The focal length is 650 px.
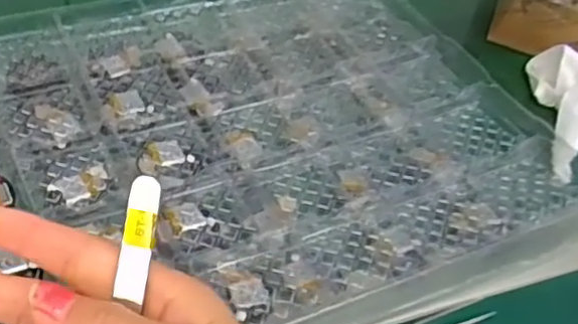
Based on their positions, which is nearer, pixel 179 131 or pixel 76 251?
pixel 76 251

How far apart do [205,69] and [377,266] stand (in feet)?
0.676

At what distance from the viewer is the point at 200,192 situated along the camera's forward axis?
0.438m

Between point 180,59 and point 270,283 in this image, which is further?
point 180,59

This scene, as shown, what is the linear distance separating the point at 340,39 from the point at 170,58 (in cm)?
14.4

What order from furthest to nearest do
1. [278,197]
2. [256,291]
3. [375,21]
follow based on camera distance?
[375,21]
[278,197]
[256,291]

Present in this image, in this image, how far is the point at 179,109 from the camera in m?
0.483

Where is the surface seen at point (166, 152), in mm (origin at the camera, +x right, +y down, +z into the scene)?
(-86, -7, 456)

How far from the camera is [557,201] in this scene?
0.469 meters

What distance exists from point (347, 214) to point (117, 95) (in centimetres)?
18.8

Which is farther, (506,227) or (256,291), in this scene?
(506,227)

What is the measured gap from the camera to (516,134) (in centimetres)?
51.4

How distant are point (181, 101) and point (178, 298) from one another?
30.6 cm

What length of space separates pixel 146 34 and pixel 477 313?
0.314 meters

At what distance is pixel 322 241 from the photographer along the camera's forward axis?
41.8cm

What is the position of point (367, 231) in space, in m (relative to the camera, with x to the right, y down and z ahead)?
(0.047, 0.045, 0.434)

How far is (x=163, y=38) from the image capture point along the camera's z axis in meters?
0.522

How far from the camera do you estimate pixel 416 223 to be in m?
0.444

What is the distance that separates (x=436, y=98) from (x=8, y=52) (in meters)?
0.323

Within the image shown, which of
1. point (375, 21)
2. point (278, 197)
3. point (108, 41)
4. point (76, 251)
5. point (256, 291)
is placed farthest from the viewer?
point (375, 21)

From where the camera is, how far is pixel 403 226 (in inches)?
17.34

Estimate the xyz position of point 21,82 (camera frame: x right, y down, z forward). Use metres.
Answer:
(-0.192, -0.059, 0.447)

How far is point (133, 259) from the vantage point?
0.199m
